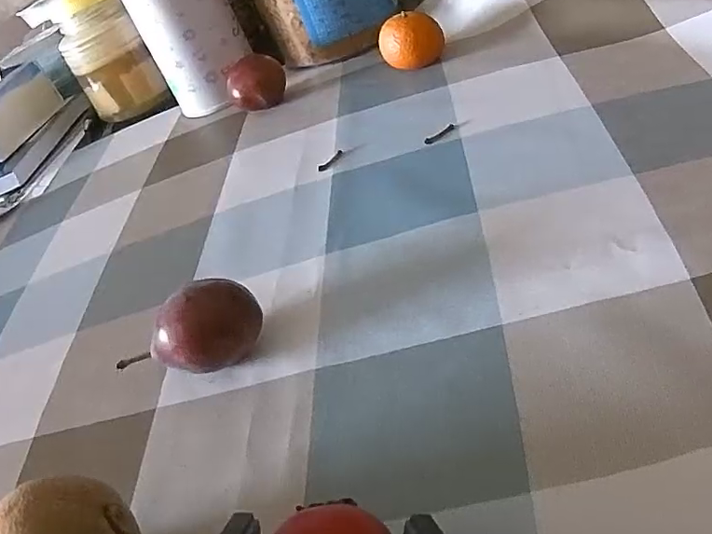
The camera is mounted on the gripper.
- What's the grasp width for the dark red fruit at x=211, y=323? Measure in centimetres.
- 3.9 centimeters.
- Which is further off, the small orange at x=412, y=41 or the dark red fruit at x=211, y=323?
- The small orange.
